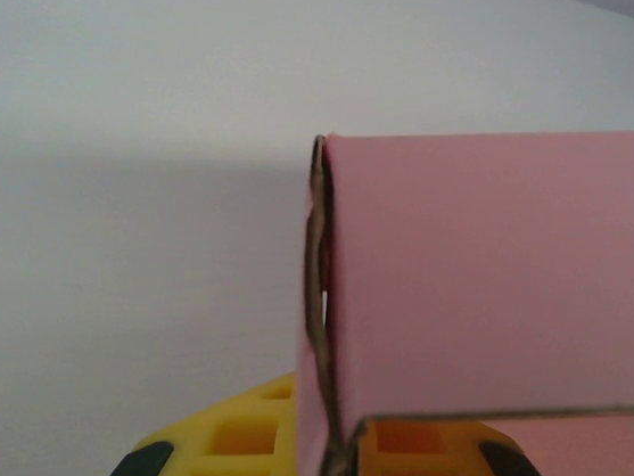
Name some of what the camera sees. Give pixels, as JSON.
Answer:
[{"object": "paper box", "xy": [512, 265]}]

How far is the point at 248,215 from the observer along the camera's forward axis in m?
0.229

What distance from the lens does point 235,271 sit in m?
0.211

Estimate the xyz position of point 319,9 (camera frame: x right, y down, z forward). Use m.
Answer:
(0.002, -0.180, 0.347)

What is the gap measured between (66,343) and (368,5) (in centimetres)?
34.5

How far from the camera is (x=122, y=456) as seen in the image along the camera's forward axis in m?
0.160

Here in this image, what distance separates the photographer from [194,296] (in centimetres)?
19.8

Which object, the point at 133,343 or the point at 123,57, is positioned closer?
the point at 133,343

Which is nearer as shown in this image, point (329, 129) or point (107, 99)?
point (107, 99)

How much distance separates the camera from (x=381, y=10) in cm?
38.0

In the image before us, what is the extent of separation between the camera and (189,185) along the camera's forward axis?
226mm

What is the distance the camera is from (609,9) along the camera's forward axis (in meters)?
0.628

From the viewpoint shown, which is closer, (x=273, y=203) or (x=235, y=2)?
(x=273, y=203)

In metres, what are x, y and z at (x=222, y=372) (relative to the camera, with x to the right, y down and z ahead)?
(-0.039, 0.056, 0.186)

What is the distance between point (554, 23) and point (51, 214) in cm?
55.1

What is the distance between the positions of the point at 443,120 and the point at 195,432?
307mm

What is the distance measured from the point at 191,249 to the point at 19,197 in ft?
0.249

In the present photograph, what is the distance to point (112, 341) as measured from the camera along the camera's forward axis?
0.584 feet
